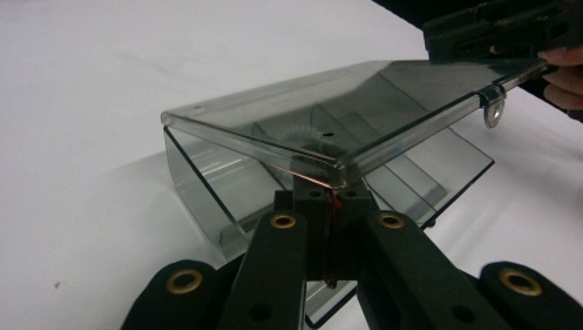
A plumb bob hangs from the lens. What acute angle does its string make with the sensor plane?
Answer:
around 46 degrees
